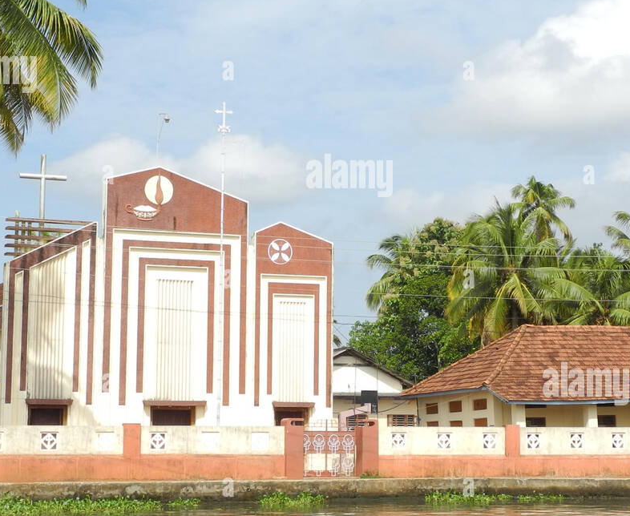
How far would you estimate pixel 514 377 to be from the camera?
93.4 feet

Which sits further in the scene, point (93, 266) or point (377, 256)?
point (377, 256)

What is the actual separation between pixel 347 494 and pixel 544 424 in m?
7.29

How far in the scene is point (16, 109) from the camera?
2454 centimetres

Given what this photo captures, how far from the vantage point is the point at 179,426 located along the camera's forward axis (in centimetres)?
2408

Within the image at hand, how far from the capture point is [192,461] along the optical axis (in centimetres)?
2403

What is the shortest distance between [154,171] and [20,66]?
21.7ft

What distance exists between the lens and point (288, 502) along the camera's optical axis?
75.0 ft

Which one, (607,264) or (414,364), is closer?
(607,264)

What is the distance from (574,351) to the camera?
29.9 meters

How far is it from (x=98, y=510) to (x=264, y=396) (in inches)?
343

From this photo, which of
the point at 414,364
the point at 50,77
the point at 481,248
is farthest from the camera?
the point at 414,364

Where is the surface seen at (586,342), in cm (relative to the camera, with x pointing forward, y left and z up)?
(3034, -719, -224)

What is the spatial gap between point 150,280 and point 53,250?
2502 mm

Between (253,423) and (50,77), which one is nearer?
(50,77)

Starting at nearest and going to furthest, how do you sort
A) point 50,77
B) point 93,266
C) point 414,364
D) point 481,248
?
point 50,77, point 93,266, point 481,248, point 414,364

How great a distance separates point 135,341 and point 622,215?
73.4ft

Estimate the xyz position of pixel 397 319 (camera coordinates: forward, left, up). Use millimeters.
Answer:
(55311, -3995, -2947)

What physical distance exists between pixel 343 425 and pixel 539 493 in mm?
7524

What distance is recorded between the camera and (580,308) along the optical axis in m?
39.5

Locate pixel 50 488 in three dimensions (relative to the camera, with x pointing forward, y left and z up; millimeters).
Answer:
(22381, 5060, -4413)

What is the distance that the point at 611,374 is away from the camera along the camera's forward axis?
29189 millimetres

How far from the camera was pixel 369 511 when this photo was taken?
71.0 feet
